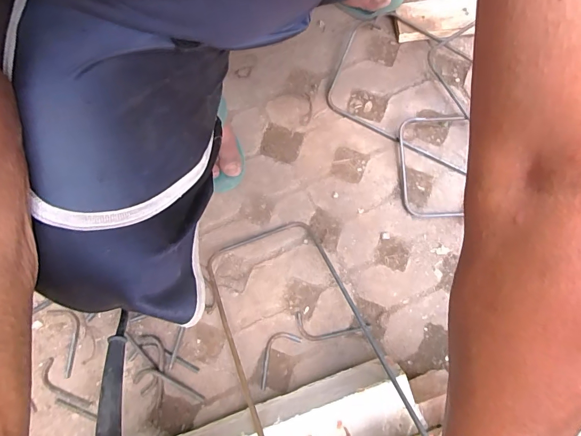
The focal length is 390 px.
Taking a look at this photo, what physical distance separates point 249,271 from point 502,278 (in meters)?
0.42

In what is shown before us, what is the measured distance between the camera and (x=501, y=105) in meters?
0.17

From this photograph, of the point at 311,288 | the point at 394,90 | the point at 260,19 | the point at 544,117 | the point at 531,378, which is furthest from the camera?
the point at 394,90

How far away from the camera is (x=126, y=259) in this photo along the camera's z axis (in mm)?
245

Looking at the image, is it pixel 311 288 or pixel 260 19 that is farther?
pixel 311 288

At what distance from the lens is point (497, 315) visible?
0.19 meters

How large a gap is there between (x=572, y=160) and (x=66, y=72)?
0.29m

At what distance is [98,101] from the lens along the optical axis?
0.26 metres

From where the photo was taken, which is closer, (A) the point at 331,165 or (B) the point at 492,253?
(B) the point at 492,253

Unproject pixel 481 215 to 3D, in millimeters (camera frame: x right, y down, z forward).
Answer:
(100, -1, 203)

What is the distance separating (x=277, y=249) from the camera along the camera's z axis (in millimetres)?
571

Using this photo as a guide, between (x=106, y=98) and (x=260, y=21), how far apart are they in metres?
0.14

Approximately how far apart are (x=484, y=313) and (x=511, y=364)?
26 millimetres

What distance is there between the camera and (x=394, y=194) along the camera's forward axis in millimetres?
594

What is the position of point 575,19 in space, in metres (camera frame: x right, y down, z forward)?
(0.095, -0.067, 0.129)

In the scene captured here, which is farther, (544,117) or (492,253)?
(492,253)

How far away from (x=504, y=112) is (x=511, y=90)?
1.0 cm

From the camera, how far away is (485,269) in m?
0.20

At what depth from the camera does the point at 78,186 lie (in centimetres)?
23.7

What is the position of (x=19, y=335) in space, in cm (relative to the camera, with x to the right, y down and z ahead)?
(-14.7, 6.4, 20.9)

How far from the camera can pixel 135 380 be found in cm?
53.2

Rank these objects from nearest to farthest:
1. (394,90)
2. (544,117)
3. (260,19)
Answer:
(544,117), (260,19), (394,90)

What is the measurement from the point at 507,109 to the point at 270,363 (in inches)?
18.46
